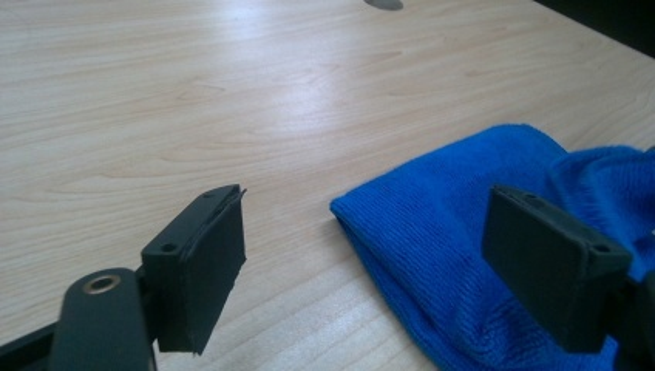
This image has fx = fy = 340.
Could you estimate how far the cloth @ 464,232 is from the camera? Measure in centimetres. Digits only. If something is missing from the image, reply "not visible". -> 15.6
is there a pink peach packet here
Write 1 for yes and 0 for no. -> 0
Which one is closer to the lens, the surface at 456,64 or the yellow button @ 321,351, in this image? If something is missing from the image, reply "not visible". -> not visible
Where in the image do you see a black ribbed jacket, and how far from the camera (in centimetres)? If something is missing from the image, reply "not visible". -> not visible
